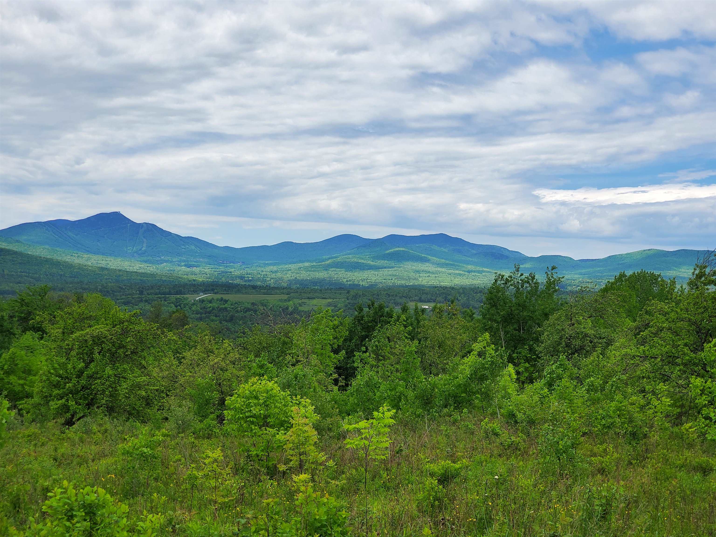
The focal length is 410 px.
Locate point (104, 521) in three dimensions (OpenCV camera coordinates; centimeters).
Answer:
(-276, 275, 448)

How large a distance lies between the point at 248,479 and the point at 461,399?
9.58 meters

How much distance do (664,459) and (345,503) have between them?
821 cm

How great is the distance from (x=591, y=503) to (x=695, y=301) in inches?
437

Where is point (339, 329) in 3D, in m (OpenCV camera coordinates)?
(-2.08, 6.76, 45.66)

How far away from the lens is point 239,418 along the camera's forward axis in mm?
9891

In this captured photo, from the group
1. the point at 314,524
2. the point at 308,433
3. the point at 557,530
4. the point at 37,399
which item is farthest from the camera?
the point at 37,399

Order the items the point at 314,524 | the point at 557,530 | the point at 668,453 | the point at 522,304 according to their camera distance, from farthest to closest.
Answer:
the point at 522,304, the point at 668,453, the point at 557,530, the point at 314,524

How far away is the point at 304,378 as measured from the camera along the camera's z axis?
59.4ft

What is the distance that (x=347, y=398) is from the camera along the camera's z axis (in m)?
18.4

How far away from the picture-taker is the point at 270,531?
5.26m

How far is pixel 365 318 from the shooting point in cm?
4991

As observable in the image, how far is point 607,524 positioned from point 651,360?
10.0 metres

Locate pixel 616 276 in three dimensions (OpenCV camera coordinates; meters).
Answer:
(35.26, 1.13, 56.09)

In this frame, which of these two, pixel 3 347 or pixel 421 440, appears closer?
pixel 421 440

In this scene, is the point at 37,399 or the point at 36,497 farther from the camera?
the point at 37,399

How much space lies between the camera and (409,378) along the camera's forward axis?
62.5 ft

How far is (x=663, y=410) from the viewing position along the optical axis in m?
10.9

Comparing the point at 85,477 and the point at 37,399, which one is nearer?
the point at 85,477

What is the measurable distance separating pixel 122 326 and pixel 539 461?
77.3 ft

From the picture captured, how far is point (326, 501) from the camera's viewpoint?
17.6 feet

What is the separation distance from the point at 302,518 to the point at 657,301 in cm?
1771

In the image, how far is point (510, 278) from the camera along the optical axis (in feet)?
126
